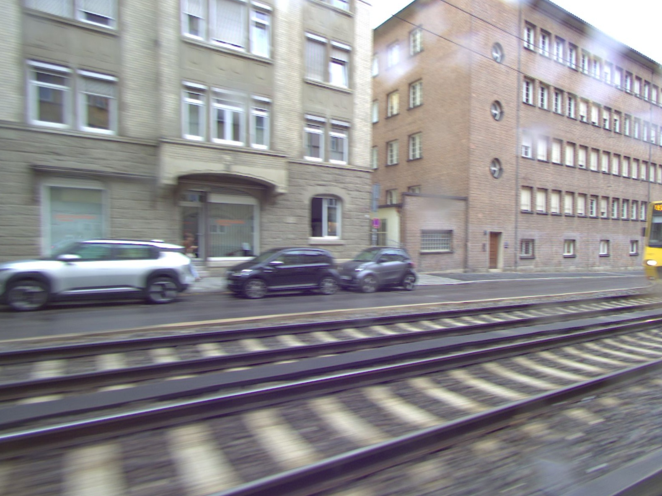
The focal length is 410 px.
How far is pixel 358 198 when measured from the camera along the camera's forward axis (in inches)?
764

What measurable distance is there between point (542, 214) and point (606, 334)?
22.1 metres

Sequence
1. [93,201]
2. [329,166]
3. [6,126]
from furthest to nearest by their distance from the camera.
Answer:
[329,166]
[93,201]
[6,126]

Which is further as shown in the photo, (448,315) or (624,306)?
(624,306)

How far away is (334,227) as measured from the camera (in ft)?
62.8

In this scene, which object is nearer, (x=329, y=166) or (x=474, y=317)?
(x=474, y=317)

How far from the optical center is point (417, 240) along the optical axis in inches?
853

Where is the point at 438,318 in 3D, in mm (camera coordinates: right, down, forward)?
(2397, 1507, 9026)

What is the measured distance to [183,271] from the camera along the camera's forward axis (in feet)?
36.1

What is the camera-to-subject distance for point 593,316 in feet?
28.1

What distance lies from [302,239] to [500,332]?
1196 cm

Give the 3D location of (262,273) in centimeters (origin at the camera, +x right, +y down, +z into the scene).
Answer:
(-198, 71, 1212)

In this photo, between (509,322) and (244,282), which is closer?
(509,322)

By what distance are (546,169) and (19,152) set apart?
92.1ft

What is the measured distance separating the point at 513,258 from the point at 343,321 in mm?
20931

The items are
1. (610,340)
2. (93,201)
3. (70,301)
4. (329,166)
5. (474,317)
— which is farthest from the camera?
(329,166)

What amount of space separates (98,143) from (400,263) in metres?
10.8

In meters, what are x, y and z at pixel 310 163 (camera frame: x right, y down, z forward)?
(-0.87, -3.51, 18.04)

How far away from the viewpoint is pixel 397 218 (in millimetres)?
21352

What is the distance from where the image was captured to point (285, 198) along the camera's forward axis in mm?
17552

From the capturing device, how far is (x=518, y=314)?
985 cm

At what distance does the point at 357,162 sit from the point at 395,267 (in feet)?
21.8

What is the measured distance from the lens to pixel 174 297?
1115 cm
